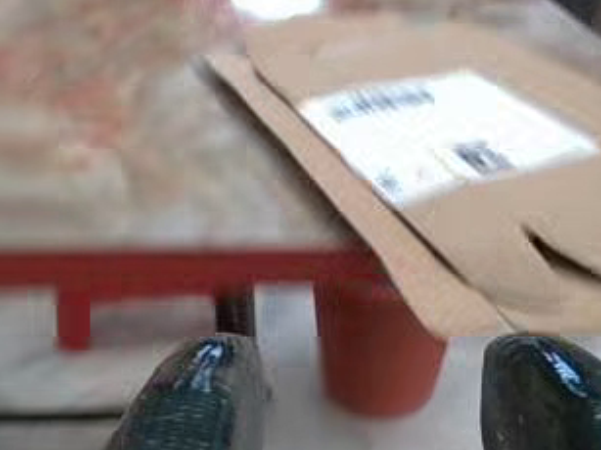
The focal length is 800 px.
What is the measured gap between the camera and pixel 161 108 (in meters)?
0.404

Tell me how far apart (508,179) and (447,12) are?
292 mm

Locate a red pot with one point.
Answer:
(380, 357)

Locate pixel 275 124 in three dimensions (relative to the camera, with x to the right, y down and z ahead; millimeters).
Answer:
(-12, -48, 379)

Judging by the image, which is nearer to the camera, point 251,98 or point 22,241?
point 22,241

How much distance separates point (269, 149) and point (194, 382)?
0.291m

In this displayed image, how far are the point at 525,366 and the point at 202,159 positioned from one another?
0.920 ft

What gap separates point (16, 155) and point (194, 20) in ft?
0.710

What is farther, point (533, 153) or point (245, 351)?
point (533, 153)

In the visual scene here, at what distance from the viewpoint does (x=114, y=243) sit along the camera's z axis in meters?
0.296

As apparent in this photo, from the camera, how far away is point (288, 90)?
0.414 meters

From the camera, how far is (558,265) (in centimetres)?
27.4

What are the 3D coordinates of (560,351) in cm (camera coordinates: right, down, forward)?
(2.9, 1.4, 8.5)

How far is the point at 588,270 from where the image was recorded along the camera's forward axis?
0.271 meters

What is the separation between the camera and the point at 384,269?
30.2 centimetres

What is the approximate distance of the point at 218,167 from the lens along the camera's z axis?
0.349m

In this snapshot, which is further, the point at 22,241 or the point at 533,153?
the point at 533,153

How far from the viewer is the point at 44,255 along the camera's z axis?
0.970 feet
